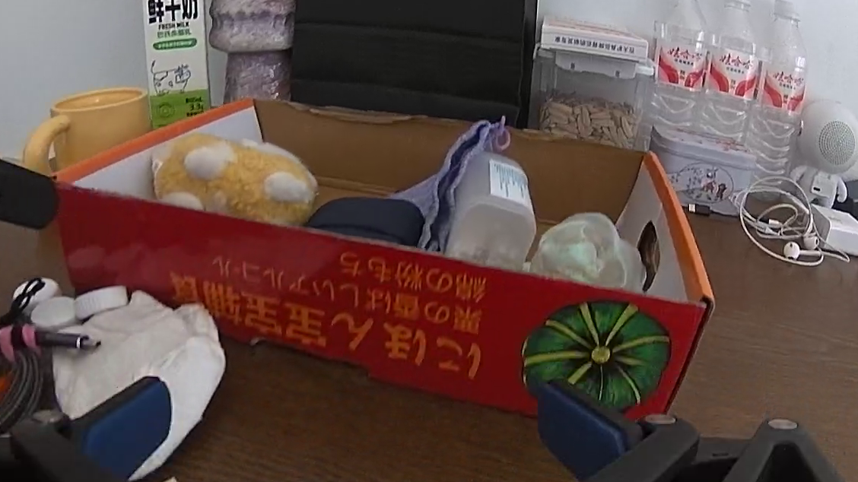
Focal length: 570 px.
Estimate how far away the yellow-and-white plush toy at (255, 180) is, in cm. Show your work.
Actual size ≈ 10.0 cm
Endpoints: (156, 161), (316, 192)
Apparent size = √((316 − 156)² + (192 − 161)²) = 163 px
Distance from the camera = focal length × actual size ÷ apparent size = 570 × 10.0 ÷ 163 = 35.0 cm
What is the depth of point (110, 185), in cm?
32.0
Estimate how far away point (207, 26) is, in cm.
61.8
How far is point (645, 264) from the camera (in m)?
0.29
